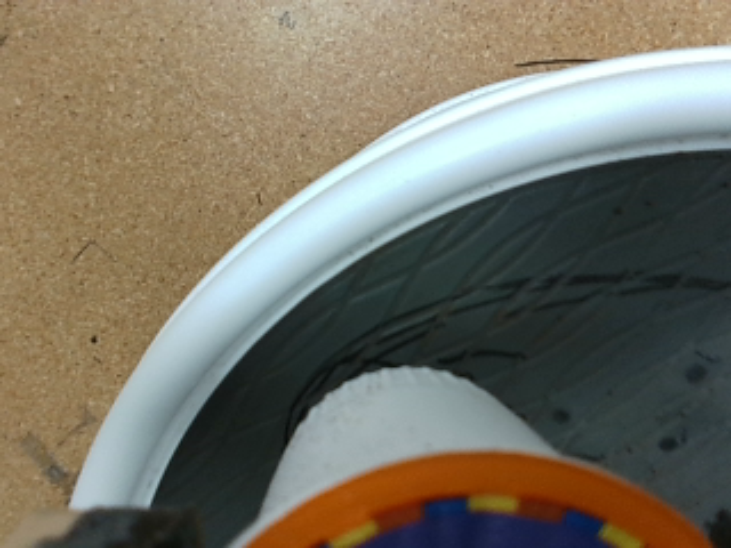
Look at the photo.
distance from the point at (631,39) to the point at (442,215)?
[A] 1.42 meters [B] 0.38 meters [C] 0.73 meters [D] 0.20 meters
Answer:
[D]
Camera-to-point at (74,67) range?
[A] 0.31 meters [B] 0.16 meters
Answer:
[A]
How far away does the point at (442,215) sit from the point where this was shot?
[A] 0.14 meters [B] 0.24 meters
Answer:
[A]
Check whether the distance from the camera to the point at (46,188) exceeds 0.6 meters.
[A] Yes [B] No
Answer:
[B]
